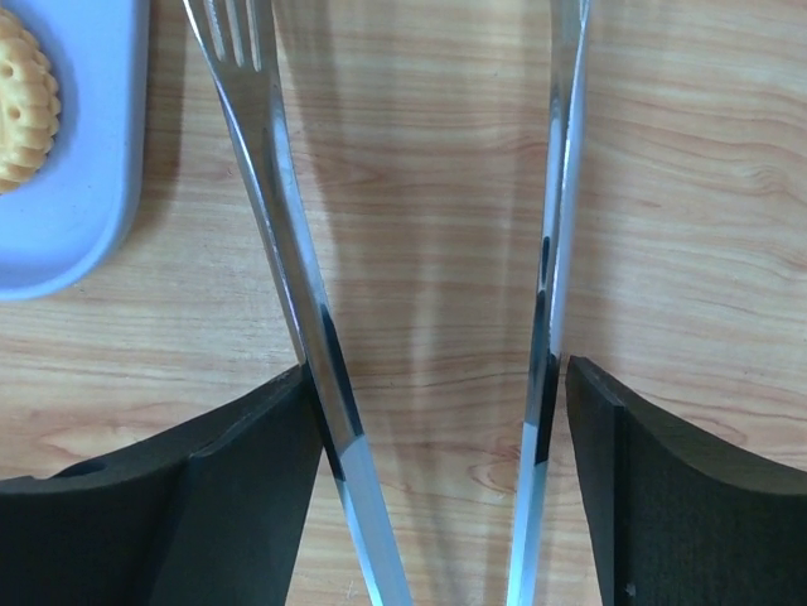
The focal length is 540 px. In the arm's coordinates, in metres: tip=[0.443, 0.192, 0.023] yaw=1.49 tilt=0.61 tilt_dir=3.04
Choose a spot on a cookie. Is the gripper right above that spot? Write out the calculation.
Cookie: at (0, 106)
Going straight down, the gripper lands at: (448, 366)
Error right in the picture ≈ -0.098 m
Error up in the picture ≈ 0.067 m
Picture right, in the arm's axes = (cos(yaw), sin(yaw)) = (cos(1.49), sin(1.49)) = (0.081, 0.997)
Picture up, in the arm's axes = (-sin(yaw), cos(yaw)) = (-0.997, 0.081)
Move = error right × picture right + error up × picture up = -0.098 × (0.081, 0.997) + 0.067 × (-0.997, 0.081) = (-0.075, -0.092) m
Target = tip + move = (0.443, 0.192) + (-0.075, -0.092) = (0.368, 0.100) m
Length of the move = √((-0.075)² + (-0.092)²) = 0.119 m
Lined up (within 0.02 m)? 0.119 ≥ 0.02, so no
